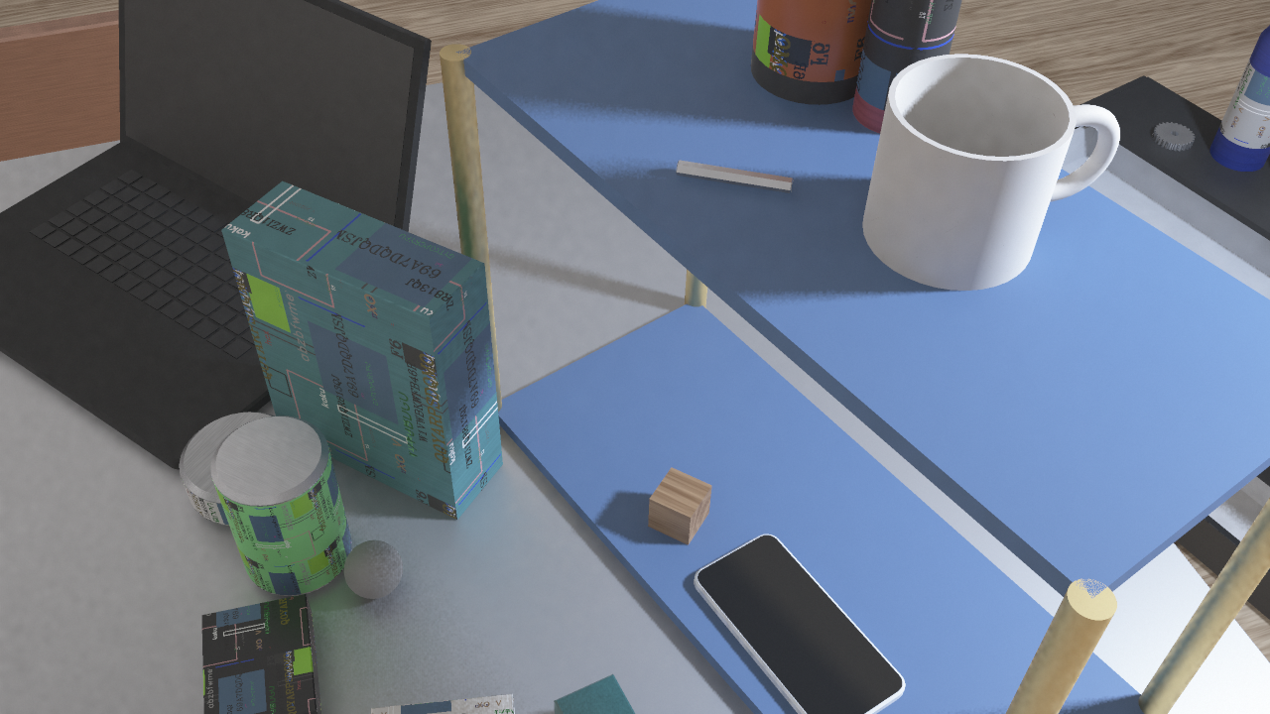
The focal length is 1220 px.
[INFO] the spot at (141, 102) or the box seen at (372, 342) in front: The box seen at (372, 342)
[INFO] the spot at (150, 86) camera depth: 1.114 m
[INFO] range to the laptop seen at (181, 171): 1.132 m
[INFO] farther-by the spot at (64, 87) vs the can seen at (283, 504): 1.128 m
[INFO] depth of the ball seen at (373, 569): 0.808 m
